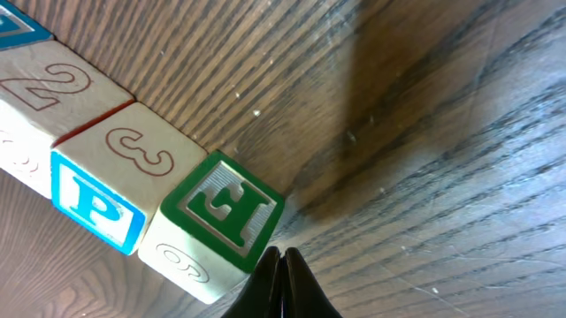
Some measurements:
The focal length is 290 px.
- distance from camera to the cream pretzel-marked block near (122, 163)? [mm] Answer in a sentence.
- The range from the camera to the cream pretzel-marked block near (122, 163) is 82 mm.
- need width of the cream pretzel-marked block near (122, 163)
[mm] Answer in a sentence.
- The cream pretzel-marked block near (122, 163) measures 30 mm across.
- Report the longest visible dimension of the cream pretzel-marked block near (122, 163). [mm] Answer in a sentence.
- A ruler laid along the cream pretzel-marked block near (122, 163) would read about 43 mm.
